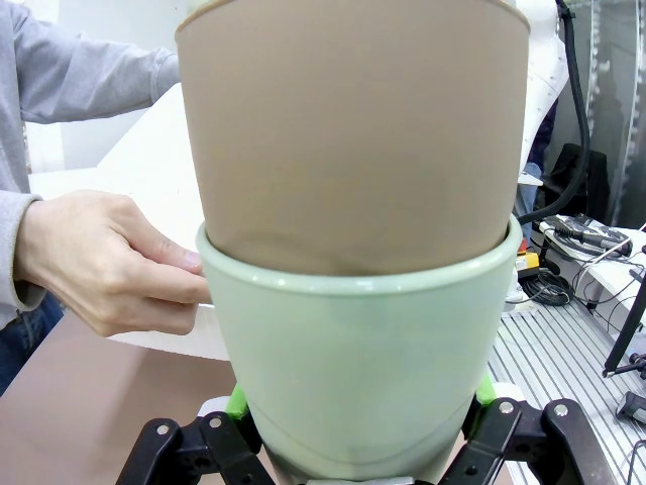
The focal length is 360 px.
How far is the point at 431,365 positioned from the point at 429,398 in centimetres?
1.1

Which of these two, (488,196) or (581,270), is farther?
(581,270)

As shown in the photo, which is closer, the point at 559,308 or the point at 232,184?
the point at 232,184

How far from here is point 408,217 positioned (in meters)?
0.060

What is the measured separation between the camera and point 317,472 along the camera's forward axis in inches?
3.54

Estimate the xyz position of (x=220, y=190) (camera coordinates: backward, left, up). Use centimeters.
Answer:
(-6.7, 2.1, 1.4)

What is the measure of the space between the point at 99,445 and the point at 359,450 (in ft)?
1.173

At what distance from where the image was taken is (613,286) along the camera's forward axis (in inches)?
27.12

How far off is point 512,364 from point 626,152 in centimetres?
272.8

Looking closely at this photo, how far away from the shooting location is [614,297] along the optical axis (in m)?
0.679

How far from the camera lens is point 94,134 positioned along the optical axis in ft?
5.743

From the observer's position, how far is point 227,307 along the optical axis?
7.5cm

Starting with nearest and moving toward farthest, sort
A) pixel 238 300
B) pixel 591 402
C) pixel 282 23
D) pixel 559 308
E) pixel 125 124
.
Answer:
pixel 282 23, pixel 238 300, pixel 591 402, pixel 559 308, pixel 125 124

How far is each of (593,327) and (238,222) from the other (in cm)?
93.6

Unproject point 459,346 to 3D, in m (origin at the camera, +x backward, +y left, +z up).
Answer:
(-0.073, -0.027, -0.018)

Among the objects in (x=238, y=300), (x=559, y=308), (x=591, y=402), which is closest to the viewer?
(x=238, y=300)

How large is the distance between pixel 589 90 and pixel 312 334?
365.8 cm

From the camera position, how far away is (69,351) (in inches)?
16.13

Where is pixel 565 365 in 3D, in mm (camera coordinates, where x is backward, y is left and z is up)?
(-613, -473, -210)

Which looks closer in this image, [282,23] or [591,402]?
[282,23]

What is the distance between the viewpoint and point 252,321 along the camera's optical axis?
0.234 feet

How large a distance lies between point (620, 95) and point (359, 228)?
3.403 m

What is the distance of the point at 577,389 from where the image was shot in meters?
0.549
